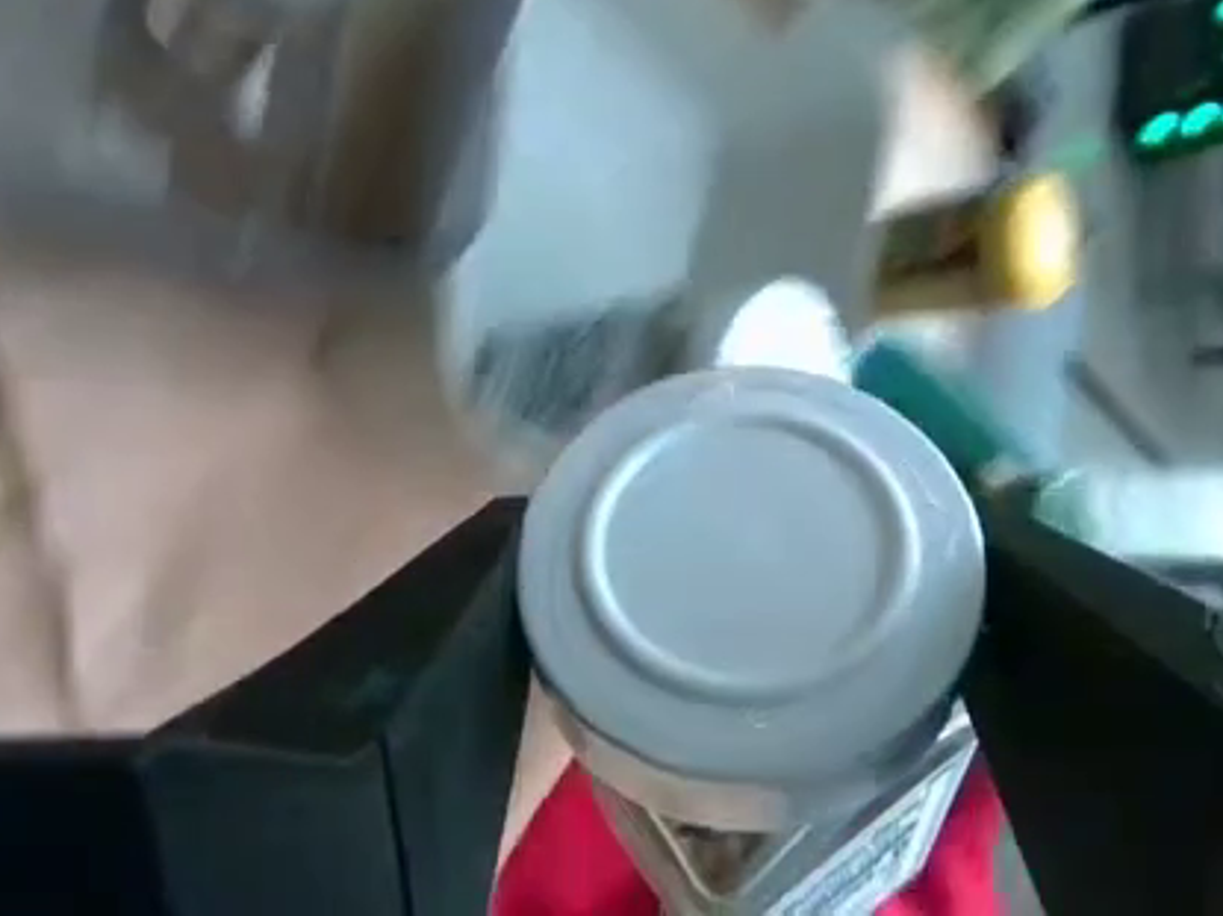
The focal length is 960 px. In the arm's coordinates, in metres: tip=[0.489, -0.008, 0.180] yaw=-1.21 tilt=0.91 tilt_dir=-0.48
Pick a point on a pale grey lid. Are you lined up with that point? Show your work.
Pale grey lid: pixel (750, 558)
Going straight down, the gripper lands at: (729, 549)
Error right in the image ≈ -0.013 m (as if seen from straight overhead; perspective puts the point's pixel right of the landing spot)
Error up in the image ≈ -0.001 m
Image right, in the arm's axes = (cos(yaw), sin(yaw)) = (cos(-1.21), sin(-1.21)) = (0.353, -0.936)
Image up, in the arm's axes = (-sin(yaw), cos(yaw)) = (0.936, 0.353)
Move = error right · image right + error up · image up = -0.013 · (0.353, -0.936) + (-0.001) · (0.936, 0.353) = (-0.006, 0.012) m
Target = tip + move = (0.489, -0.008) + (-0.006, 0.012) = (0.483, 0.004) m
Distance to move = √((-0.006)² + 0.012²) = 0.013 m
Lined up (within 0.02 m)? 0.013 < 0.02, so yes
